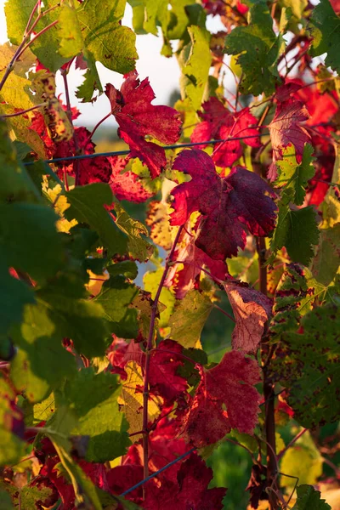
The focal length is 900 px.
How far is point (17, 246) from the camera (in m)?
0.683
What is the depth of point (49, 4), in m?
0.976
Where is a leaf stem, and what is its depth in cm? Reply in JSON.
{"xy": [149, 354], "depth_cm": 102.6}
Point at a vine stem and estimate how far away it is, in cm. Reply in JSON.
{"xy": [267, 393], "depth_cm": 116.7}
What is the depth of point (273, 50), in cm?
115.3
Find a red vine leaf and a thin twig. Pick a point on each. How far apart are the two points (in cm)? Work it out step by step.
Red vine leaf: at (222, 204), depth ~ 100.2 cm
Thin twig: at (74, 132), depth ~ 98.3 cm
Offset across the image ~ 18.0 cm
Depth offset = 100.2 - 98.3 = 1.9 cm
Total distance = sqrt(offset across the image**2 + depth offset**2) = sqrt(18.0**2 + 1.9**2) = 18.1 cm
